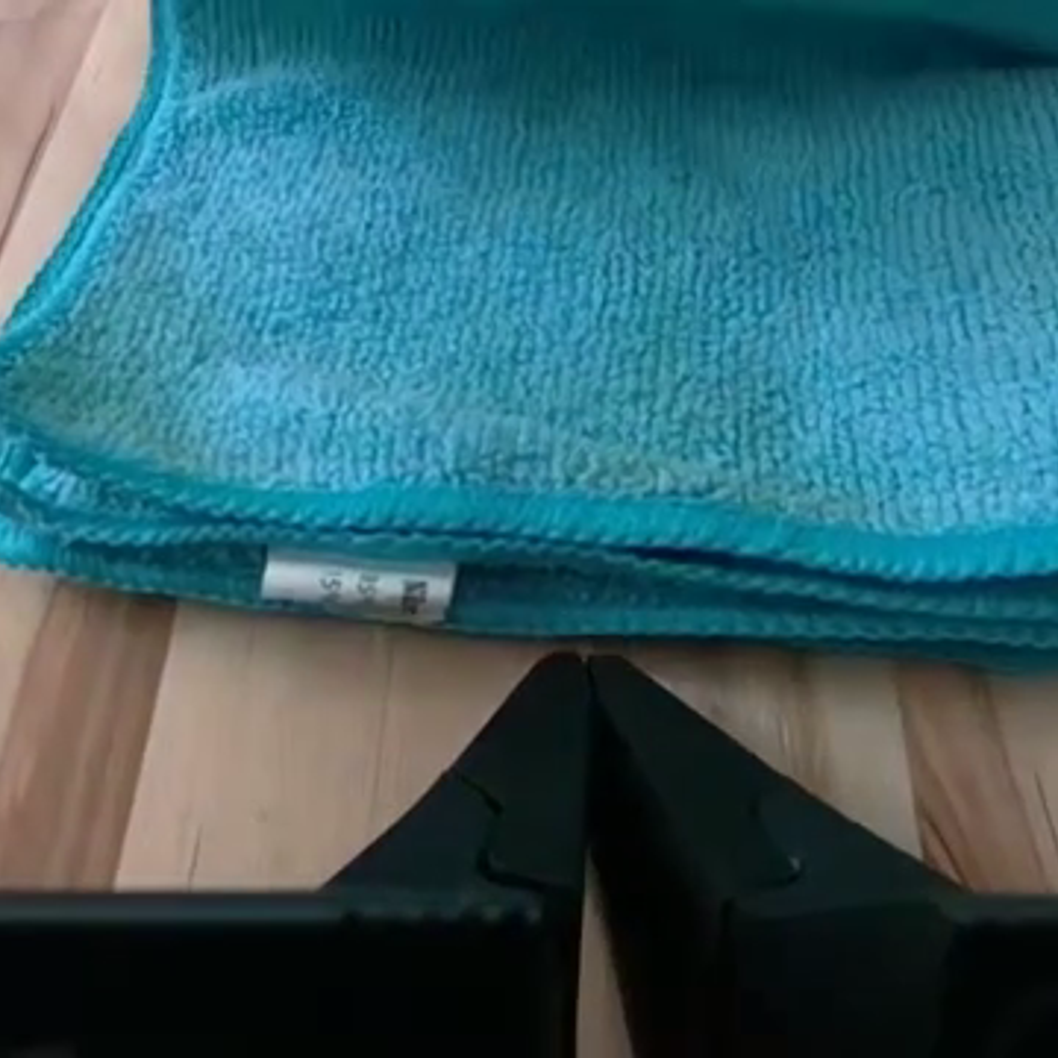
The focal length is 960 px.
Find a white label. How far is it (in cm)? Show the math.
Pixel: (354, 589)
Endpoints: (263, 581), (453, 595)
Size in the image = sqrt((453 - 263)**2 + (595 - 581)**2) = 191 px
Physical size ~ 2.1 cm
Distance = focal length * physical size / size in the image = 960 * 2.1 / 191 = 10.6 cm
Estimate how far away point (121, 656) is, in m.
0.12
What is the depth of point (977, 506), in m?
0.10
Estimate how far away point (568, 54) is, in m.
0.14
